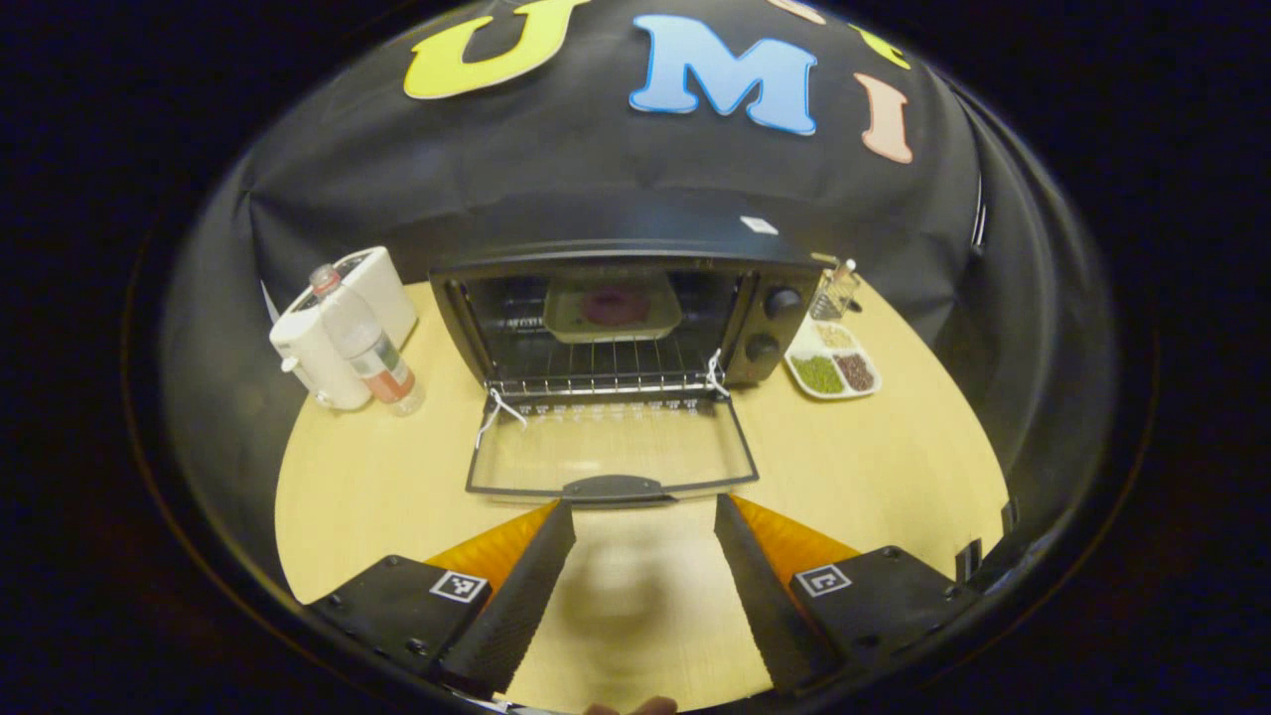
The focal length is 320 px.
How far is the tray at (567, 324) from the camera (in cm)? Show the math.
Actual size ≈ 17.0 cm
Opposite edges: (544, 312), (678, 305)
Apparent size = √((678 - 544)² + (312 - 305)²) = 134 px
Depth = focal length × actual size / apparent size = 320 × 17.0 / 134 = 40.6 cm
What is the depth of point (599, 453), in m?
0.31
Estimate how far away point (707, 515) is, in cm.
26.6
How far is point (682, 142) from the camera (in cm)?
40.6
